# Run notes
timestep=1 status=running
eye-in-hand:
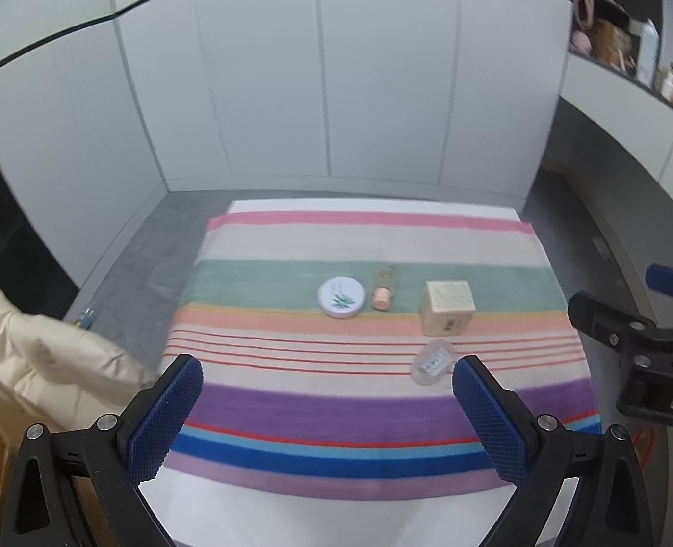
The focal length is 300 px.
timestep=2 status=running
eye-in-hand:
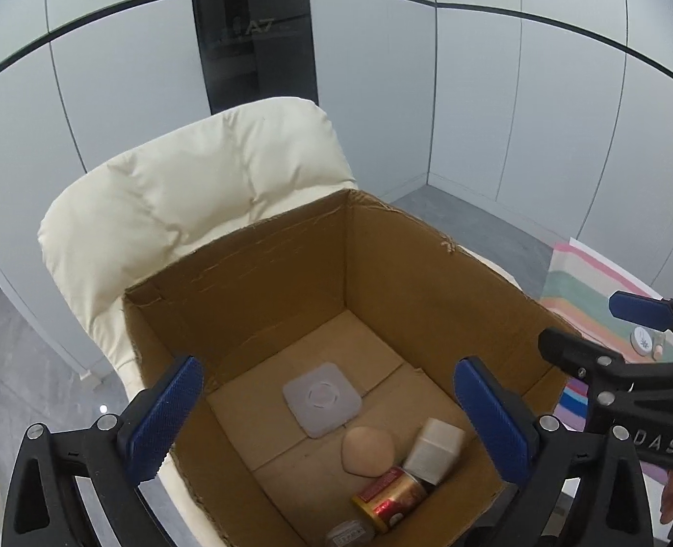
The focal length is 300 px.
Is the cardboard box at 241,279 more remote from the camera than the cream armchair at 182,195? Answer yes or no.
No.

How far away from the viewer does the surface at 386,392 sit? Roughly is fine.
Around 378 mm.

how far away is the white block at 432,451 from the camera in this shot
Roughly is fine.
Around 257 mm.

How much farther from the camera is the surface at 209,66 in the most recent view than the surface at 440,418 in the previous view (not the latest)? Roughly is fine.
327 mm.

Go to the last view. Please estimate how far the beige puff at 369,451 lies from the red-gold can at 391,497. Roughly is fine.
Around 71 mm.

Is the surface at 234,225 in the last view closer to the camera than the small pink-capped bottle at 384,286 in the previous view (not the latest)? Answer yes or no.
No.

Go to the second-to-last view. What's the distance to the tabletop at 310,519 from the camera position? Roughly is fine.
Around 216 mm.

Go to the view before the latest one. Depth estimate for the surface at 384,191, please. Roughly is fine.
Around 1282 mm.

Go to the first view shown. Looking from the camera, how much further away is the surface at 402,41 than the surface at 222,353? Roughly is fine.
Around 441 mm.

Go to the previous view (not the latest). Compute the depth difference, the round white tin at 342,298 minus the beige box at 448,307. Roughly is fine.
Around 57 mm.

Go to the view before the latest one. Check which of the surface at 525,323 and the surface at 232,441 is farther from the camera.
The surface at 525,323.

